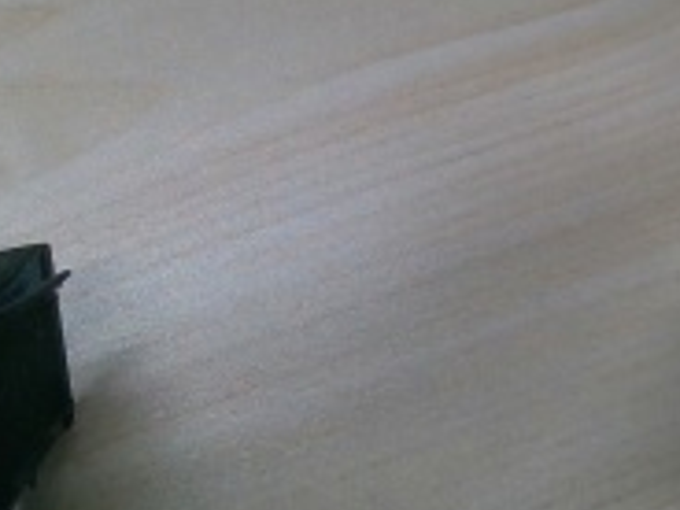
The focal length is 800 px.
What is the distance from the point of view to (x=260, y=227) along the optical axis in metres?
0.110

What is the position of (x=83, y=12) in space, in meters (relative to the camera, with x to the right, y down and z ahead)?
(-0.041, -0.039, 0.128)

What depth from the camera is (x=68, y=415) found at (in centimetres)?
9.3

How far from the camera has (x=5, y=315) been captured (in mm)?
74

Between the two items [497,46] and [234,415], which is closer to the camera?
[234,415]

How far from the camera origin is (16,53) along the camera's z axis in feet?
0.409

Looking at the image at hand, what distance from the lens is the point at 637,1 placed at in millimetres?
127

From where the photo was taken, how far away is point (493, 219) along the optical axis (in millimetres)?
110

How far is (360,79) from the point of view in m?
0.121

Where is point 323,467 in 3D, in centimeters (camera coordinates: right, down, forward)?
(-0.2, 2.5, 9.6)

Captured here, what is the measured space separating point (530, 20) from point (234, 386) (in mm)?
74

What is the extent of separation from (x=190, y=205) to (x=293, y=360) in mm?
27

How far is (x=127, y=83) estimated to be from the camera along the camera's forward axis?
0.122 m

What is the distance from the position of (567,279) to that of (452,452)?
2.8 centimetres

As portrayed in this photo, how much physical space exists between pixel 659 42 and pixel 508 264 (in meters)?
0.047

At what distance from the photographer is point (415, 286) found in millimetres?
106

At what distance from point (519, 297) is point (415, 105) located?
1.33 inches

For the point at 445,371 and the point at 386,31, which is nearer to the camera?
the point at 445,371

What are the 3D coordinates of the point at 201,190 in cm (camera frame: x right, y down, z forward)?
(-1.9, -0.9, 11.3)
